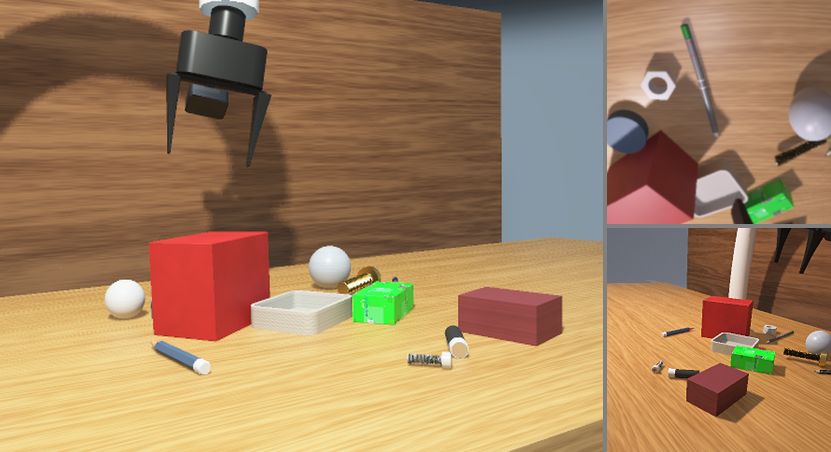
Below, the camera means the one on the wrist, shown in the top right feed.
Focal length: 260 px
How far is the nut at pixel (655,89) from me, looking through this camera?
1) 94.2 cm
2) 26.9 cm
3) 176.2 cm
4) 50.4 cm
2) 26.9 cm
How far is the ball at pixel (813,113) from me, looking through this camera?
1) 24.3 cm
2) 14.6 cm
1) 24.3 cm
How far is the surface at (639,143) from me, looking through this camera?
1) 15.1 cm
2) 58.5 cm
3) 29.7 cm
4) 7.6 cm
3) 29.7 cm
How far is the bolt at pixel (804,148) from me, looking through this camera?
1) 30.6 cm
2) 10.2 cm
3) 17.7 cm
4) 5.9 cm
1) 30.6 cm
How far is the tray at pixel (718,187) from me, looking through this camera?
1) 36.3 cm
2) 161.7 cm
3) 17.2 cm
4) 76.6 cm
1) 36.3 cm
